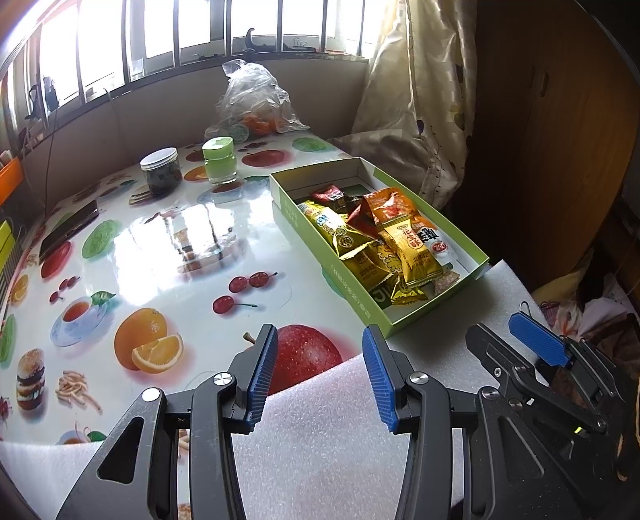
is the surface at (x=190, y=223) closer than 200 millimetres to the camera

No.

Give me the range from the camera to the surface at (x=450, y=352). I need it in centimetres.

17.3 centimetres from the camera.

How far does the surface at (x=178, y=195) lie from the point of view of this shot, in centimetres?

It's 34.2 centimetres away.

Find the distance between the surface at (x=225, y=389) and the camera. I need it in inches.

About 2.8 inches.

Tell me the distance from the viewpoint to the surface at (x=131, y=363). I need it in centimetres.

About 15.7 centimetres from the camera.

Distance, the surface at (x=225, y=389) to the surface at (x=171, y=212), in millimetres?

It comes to 319 millimetres.

